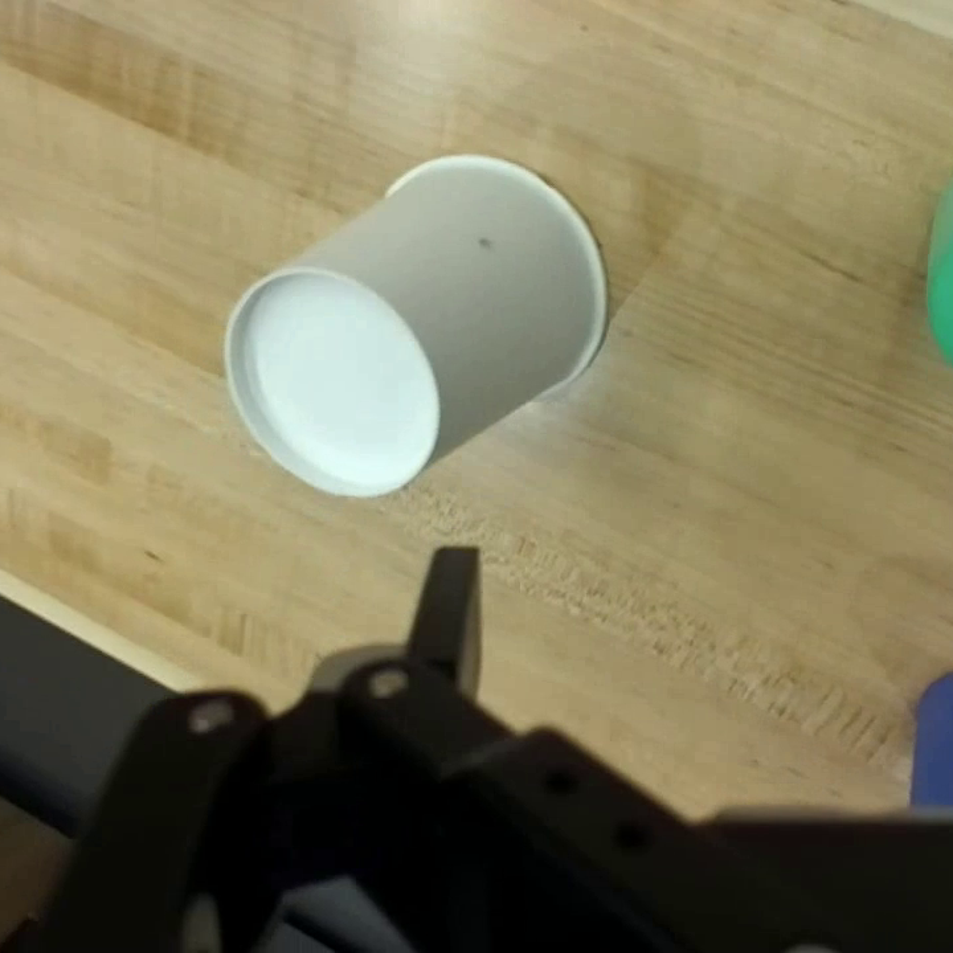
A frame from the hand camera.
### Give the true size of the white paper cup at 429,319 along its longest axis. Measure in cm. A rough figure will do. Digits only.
11

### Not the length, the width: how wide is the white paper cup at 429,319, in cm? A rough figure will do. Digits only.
6

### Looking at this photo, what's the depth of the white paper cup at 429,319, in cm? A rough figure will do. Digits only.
22

